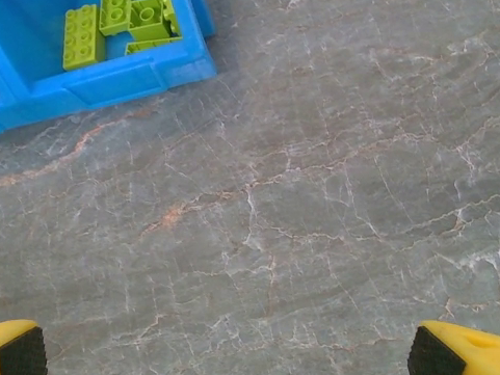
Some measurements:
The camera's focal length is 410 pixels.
Direction to move the gripper sideways, away from the green lego near [83, 39]: right.
The vertical direction in the image that takes the gripper toward the green brick near [149, 26] is up.
To line up with the gripper, the green brick near [149, 26] must be moved to the right in this image.
